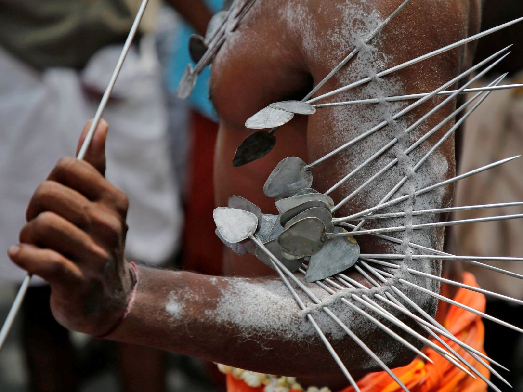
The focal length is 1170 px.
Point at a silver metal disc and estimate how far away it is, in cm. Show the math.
Position in the image: (303, 199)
Edges: (274, 203), (332, 199)
Span in the image = √((332 - 274)² + (203 - 199)²) = 58 px
Physical span ≈ 5.1 cm
Distance = focal length · physical span / span in the image = 1170 · 5.1 / 58 = 102.9 cm
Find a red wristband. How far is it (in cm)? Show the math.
Position in the image: (129, 300)
Edges: (104, 337), (137, 268)
Span in the image = √((137 - 104)² + (337 - 268)²) = 76 px
Physical span ≈ 6.5 cm
Distance = focal length · physical span / span in the image = 1170 · 6.5 / 76 = 100.1 cm
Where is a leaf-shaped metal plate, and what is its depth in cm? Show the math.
Position in the image: (268, 118)
Edges: (245, 122), (294, 114)
Span in the image = √((294 - 245)² + (122 - 114)²) = 50 px
Physical span ≈ 4.4 cm
Distance = focal length · physical span / span in the image = 1170 · 4.4 / 50 = 103.0 cm
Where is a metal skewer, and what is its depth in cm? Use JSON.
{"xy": [470, 262], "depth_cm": 106.3}
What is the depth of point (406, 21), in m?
1.05
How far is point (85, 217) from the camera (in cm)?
91.9
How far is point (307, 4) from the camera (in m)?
1.08
